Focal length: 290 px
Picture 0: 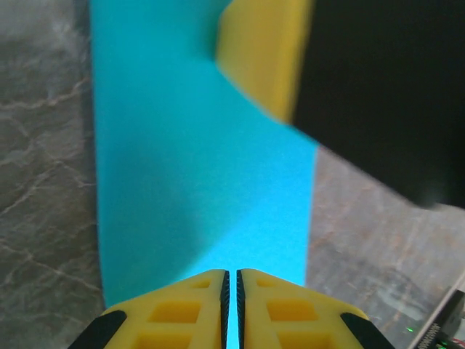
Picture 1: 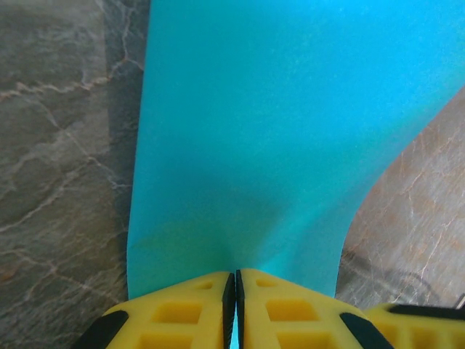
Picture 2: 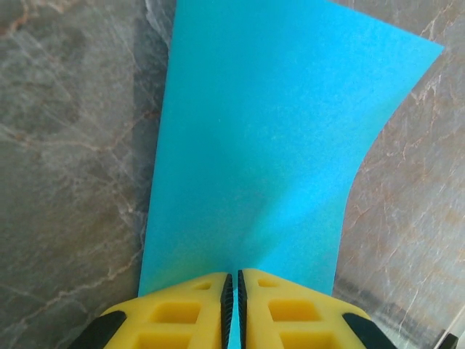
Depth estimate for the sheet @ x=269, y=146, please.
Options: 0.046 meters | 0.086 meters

0.086 meters

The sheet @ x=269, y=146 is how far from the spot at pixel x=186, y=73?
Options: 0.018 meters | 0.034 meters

0.034 meters

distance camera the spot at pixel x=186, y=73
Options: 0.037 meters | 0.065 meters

0.065 meters

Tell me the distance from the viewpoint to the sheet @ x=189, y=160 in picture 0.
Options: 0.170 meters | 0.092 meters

0.092 meters

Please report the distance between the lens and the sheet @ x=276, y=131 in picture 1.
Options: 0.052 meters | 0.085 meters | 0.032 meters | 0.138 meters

0.085 meters

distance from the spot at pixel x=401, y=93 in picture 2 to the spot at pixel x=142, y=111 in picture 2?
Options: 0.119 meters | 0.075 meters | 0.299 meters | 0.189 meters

0.119 meters

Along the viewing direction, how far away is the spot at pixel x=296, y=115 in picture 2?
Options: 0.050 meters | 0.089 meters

0.089 meters

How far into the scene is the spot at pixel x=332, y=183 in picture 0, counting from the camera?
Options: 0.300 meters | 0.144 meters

0.144 meters

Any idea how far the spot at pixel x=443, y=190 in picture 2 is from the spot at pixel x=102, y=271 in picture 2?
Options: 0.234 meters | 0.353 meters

0.234 meters

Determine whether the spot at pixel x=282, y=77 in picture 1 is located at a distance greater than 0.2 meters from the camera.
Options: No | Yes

No

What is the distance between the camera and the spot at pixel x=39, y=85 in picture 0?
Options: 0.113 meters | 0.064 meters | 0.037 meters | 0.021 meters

0.064 meters

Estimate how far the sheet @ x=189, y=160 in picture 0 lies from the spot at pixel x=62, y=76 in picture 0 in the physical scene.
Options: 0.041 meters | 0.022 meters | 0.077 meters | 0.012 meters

0.041 meters

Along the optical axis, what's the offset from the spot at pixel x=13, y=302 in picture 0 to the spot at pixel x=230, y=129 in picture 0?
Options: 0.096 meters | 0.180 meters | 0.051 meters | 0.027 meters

0.027 meters

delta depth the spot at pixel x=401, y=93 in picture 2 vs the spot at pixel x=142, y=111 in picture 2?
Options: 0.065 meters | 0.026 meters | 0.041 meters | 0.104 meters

0.065 meters

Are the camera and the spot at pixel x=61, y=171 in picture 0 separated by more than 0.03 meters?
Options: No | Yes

Yes

